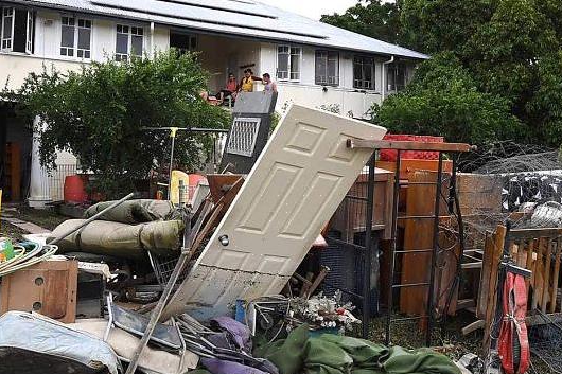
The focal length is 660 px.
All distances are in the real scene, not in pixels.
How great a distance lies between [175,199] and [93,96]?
15.8 feet

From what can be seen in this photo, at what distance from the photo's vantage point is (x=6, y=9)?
55.6ft

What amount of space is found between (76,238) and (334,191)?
2755 mm

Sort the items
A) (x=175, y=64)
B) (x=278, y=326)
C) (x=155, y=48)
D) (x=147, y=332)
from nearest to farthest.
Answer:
1. (x=147, y=332)
2. (x=278, y=326)
3. (x=175, y=64)
4. (x=155, y=48)

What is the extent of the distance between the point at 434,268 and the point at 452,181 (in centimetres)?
78

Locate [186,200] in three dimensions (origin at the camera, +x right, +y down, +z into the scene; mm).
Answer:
(-1337, 193, 9221)

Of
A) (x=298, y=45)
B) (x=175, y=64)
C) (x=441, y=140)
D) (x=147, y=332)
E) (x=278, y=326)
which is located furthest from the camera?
(x=298, y=45)

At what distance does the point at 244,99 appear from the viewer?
7.77 meters

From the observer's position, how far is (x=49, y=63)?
17.7 meters

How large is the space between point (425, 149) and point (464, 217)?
1363mm

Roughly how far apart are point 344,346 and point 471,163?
455 centimetres

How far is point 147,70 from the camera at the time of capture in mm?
13061

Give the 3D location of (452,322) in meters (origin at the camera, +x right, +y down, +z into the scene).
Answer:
(1.64, 1.30, 6.43)

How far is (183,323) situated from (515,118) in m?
18.4

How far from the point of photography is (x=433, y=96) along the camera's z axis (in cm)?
1982

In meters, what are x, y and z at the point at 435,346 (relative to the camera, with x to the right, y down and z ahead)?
(1.31, 1.37, 5.71)

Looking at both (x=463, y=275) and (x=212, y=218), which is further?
(x=463, y=275)

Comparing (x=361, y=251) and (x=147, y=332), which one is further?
(x=361, y=251)

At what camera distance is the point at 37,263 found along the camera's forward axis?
4.72m

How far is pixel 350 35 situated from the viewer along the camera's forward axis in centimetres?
2587

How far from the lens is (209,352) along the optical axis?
183 inches

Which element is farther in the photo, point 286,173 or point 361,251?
point 361,251

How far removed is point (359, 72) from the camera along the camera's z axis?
23896mm
